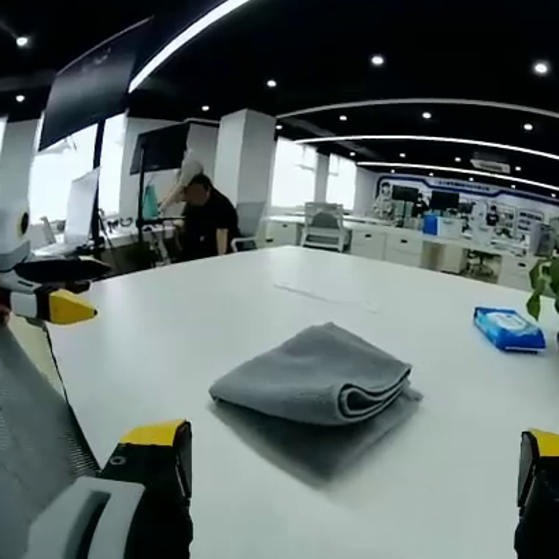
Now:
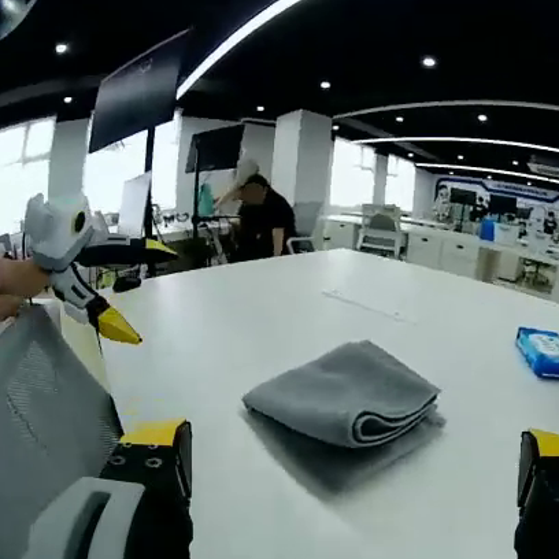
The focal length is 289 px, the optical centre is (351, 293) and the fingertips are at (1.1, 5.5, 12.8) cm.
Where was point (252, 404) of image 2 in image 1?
[220, 395]
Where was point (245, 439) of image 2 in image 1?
[218, 432]
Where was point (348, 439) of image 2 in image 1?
[334, 415]
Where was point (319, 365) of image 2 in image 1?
[286, 350]
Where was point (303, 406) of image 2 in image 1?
[280, 387]
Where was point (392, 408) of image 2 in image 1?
[372, 382]
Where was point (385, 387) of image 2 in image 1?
[361, 362]
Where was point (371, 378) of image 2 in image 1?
[344, 357]
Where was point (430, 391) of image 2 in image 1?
[404, 365]
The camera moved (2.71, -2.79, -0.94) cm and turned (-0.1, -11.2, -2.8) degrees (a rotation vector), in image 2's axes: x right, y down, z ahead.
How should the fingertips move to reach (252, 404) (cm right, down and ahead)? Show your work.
Match in image 1: (220, 395)
Lens distortion: too large to triangulate
Depth ≈ 31.6 cm
Right of the camera ≈ -11.9 cm
Down from the camera ≈ 13.5 cm
Offset = (right, down, depth) - fingertips = (-11.9, 13.5, 31.6) - (1.1, 5.5, 12.8) = (-13.0, 8.0, 18.8) cm
If I closed now, would that point be between the fingertips? no
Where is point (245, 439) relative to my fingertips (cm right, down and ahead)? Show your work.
Match in image 1: (218, 432)
Lens distortion: too large to triangulate
Depth ≈ 27.4 cm
Right of the camera ≈ -11.6 cm
Down from the camera ≈ 16.0 cm
Offset = (right, down, depth) - fingertips = (-11.6, 16.0, 27.4) - (1.1, 5.5, 12.8) = (-12.7, 10.5, 14.6) cm
If I closed now, would that point be between the fingertips? no
